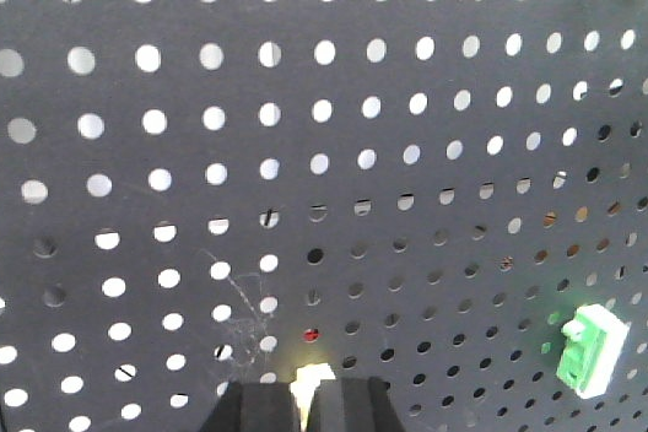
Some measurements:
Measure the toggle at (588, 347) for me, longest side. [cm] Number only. 3.8
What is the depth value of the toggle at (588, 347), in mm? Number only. 247
